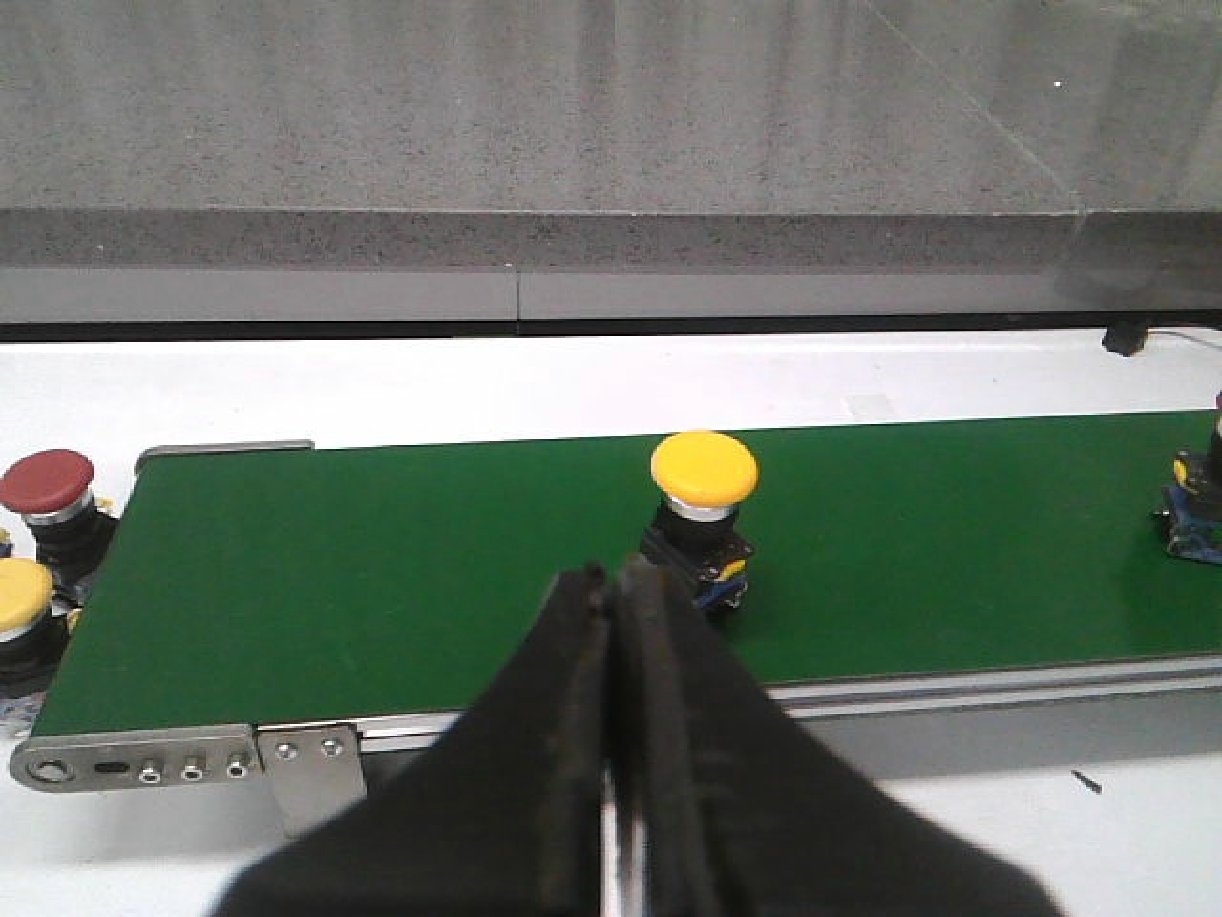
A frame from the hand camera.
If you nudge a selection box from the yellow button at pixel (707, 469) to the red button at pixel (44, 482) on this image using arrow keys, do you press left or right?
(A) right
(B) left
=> (B) left
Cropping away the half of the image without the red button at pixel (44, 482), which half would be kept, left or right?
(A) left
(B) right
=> (A) left
